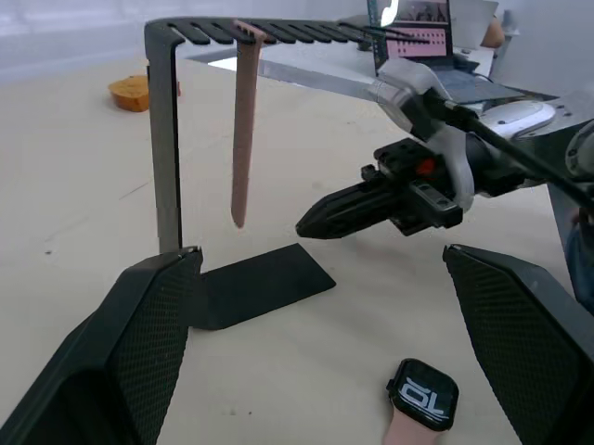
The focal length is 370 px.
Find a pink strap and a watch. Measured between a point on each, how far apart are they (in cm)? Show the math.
Pink strap: at (405, 431), depth ≈ 19.4 cm
Watch: at (423, 394), depth ≈ 20.3 cm
Offset across the image ≈ 2.0 cm
Depth offset = 20.3 - 19.4 = 0.9 cm
Total distance = √(offset across the image² + depth offset²) = √(2.0² + 0.9²) = 2.2 cm
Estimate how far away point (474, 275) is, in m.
0.087
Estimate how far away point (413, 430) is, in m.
0.194
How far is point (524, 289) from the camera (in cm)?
7.0
